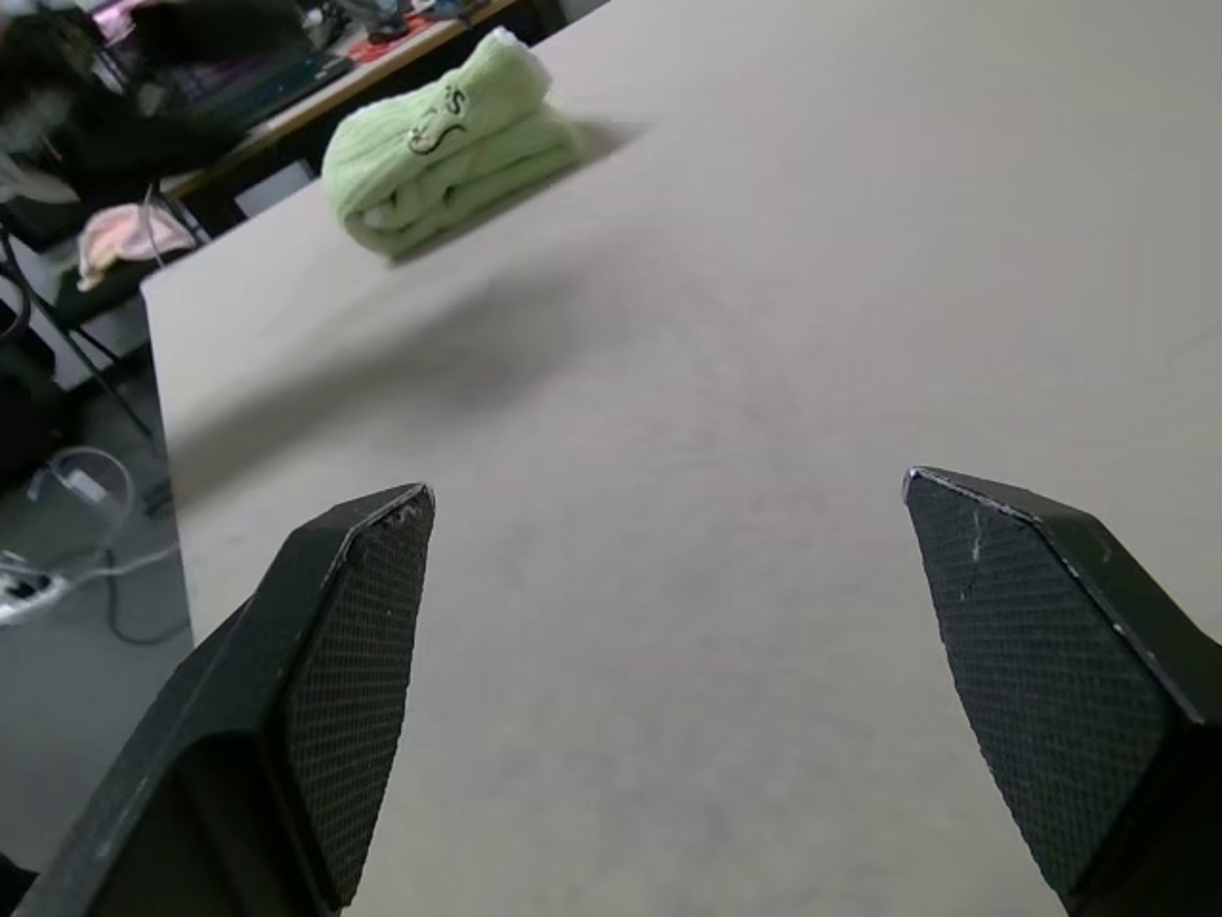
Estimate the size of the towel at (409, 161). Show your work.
Actual size ≈ 14.0 cm
Opposite edges: (330, 204), (544, 91)
Size in the image = sqrt((544 - 330)^2 + (204 - 91)^2) = 242 px
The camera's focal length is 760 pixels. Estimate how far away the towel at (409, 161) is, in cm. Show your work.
Distance from the camera = focal length * actual size / size in the image = 760 * 14.0 / 242 = 44.0 cm
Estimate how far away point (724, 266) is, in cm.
30.4
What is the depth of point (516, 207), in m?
0.432
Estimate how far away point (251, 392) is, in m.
0.394
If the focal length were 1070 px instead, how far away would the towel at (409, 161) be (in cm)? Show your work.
Distance from the camera = focal length * actual size / size in the image = 1070 * 14.0 / 242 = 61.9 cm
